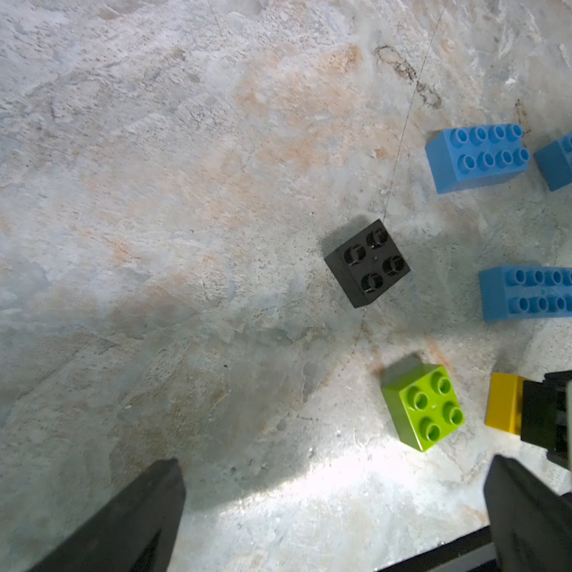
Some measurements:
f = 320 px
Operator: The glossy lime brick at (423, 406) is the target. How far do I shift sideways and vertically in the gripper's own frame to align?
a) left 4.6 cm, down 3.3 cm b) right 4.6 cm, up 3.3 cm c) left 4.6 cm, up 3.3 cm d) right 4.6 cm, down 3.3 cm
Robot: d)
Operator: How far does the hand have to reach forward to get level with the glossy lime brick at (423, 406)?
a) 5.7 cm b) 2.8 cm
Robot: a)
